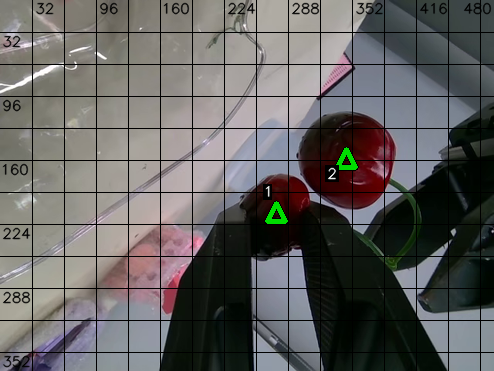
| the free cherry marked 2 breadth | 3 cm. |
